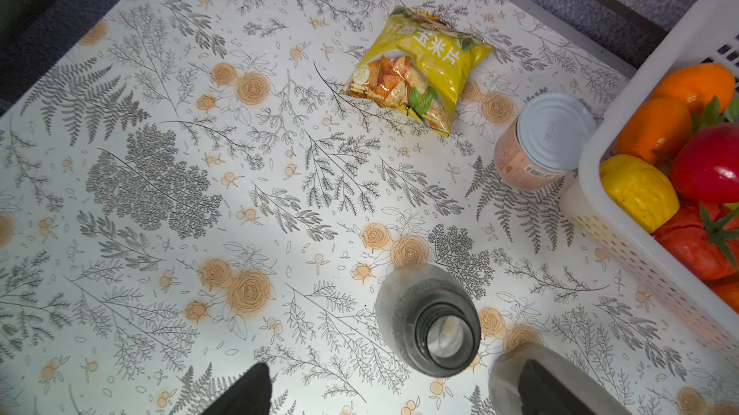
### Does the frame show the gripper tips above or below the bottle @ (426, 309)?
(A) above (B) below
(B) below

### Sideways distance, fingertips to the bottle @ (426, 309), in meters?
right: 0.017 m

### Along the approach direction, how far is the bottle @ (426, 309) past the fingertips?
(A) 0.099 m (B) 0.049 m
(B) 0.049 m

